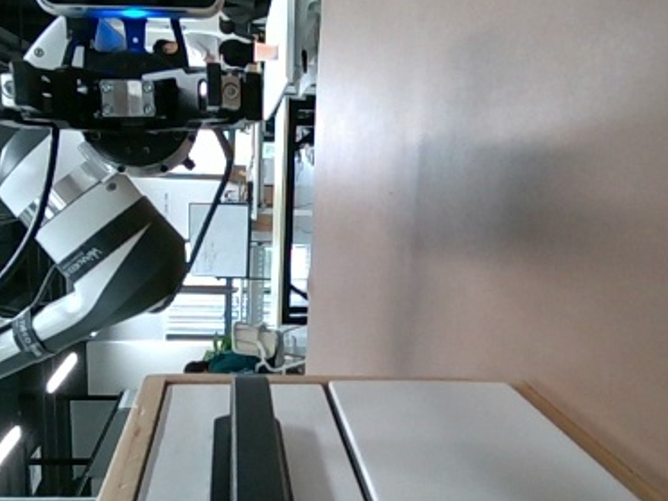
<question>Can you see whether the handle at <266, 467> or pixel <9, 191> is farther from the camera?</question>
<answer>pixel <9, 191></answer>
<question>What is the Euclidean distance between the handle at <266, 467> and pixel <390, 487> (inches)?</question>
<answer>2.3</answer>
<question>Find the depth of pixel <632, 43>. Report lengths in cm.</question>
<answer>29.4</answer>
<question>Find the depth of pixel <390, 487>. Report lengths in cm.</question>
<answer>23.5</answer>
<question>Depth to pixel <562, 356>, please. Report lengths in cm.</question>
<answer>33.6</answer>
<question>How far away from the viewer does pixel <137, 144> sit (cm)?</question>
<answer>45.2</answer>
